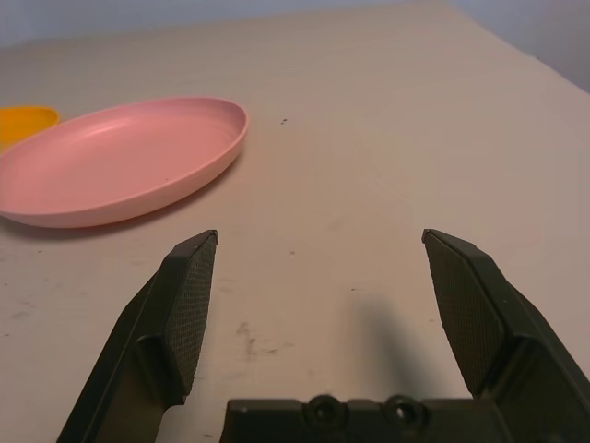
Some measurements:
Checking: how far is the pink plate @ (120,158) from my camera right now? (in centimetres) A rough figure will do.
about 30 cm

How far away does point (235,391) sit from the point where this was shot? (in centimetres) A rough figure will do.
about 14 cm

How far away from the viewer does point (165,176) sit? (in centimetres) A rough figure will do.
about 27 cm

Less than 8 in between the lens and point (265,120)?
no

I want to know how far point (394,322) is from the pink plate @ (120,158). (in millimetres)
about 254 mm

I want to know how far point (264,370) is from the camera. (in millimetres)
about 148 mm

